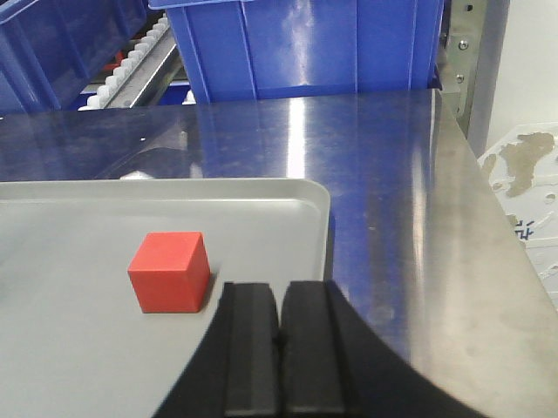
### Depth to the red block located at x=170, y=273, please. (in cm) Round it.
around 25 centimetres

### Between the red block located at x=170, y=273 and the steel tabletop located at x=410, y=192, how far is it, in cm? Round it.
around 21 centimetres

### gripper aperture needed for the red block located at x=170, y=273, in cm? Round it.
around 5 centimetres

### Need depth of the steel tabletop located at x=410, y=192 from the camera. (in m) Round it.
around 0.36 metres

